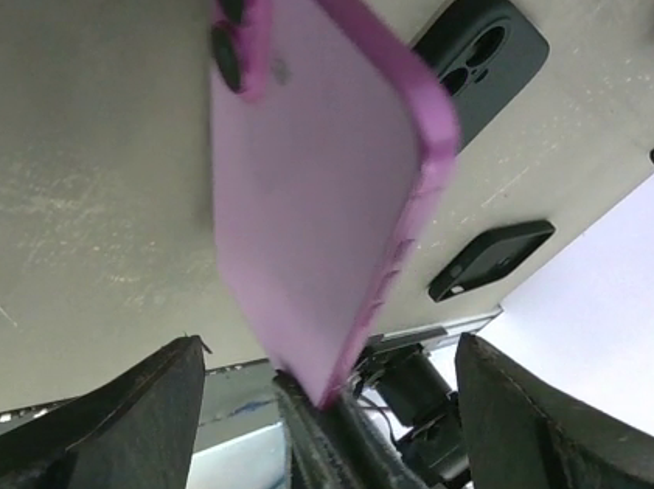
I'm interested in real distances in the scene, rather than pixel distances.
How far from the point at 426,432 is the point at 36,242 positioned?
46.5cm

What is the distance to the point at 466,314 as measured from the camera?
72.6 cm

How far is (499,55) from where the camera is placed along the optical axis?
22.5 centimetres

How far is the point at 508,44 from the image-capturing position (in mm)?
223

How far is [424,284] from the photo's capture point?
487 millimetres

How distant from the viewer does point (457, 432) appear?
0.552 meters

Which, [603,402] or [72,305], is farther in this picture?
[603,402]

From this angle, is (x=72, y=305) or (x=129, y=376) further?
(x=72, y=305)

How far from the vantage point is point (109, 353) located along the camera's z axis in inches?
10.05

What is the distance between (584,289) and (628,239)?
8.5 cm

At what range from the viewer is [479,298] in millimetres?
692

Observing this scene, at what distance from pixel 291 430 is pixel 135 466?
118mm

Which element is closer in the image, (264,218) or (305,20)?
(305,20)

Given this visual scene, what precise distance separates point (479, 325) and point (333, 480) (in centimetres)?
69.5

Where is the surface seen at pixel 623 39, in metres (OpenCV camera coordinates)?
(0.155, -0.107, 0.319)

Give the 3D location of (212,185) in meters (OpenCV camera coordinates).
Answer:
(-0.038, -0.019, 0.203)

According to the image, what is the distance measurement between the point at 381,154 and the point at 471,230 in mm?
353

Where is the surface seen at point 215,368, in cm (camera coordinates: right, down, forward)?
(-6.5, 7.2, 35.0)

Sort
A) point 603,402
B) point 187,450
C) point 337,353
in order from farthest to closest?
point 603,402
point 337,353
point 187,450

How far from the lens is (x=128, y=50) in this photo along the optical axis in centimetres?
14.0

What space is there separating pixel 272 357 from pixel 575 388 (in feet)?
2.381

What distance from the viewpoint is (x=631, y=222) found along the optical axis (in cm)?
76.6

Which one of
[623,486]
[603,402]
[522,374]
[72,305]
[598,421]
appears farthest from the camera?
[603,402]
